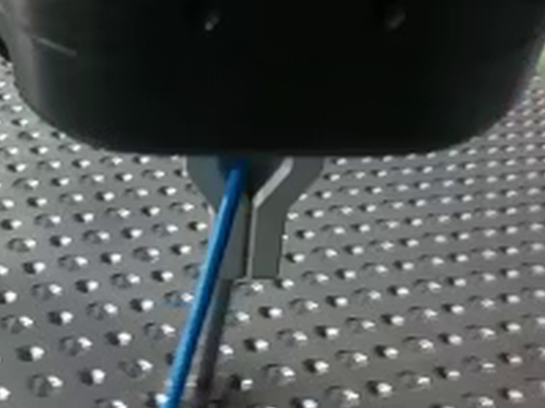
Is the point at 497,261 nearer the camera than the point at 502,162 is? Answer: yes
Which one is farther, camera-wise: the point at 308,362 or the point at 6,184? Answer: the point at 6,184
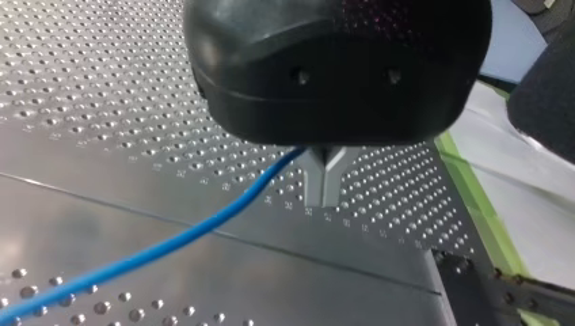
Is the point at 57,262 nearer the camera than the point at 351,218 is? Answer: yes
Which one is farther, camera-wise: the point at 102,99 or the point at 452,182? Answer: the point at 452,182
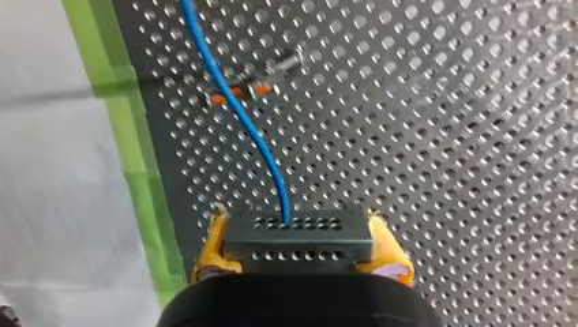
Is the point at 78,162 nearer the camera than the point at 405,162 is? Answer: no
